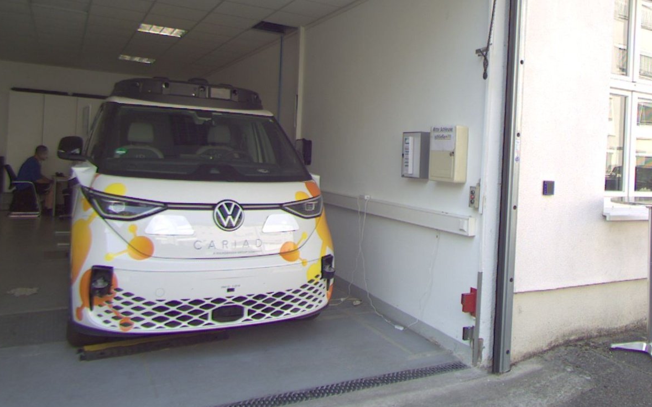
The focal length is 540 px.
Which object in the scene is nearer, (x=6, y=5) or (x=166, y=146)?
(x=166, y=146)

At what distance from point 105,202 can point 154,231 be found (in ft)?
1.31

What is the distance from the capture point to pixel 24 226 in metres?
10.7

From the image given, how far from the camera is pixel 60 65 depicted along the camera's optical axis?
40.8 feet

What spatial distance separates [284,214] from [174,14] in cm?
396

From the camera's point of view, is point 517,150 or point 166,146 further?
point 166,146

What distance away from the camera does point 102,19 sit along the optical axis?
749 centimetres

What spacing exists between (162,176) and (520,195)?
2.57 meters

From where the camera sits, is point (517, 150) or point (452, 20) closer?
point (517, 150)

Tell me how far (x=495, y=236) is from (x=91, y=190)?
280 centimetres

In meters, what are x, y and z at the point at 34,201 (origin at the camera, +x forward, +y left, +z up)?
(10.94, 5.36, 0.06)

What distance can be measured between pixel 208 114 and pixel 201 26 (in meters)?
3.03

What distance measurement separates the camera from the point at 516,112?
369 cm

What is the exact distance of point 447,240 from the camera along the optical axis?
168 inches

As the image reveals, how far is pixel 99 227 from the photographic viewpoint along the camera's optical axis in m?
3.87

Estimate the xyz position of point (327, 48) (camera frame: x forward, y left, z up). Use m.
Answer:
(6.31, -0.02, 1.74)

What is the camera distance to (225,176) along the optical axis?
4235 mm

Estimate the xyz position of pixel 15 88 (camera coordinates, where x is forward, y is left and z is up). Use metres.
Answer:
(12.16, 6.42, 2.34)

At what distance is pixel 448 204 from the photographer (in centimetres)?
424

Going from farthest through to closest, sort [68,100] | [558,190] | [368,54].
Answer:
1. [68,100]
2. [368,54]
3. [558,190]

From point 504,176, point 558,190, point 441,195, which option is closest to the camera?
point 504,176

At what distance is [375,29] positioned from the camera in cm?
526

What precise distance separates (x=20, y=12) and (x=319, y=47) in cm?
398
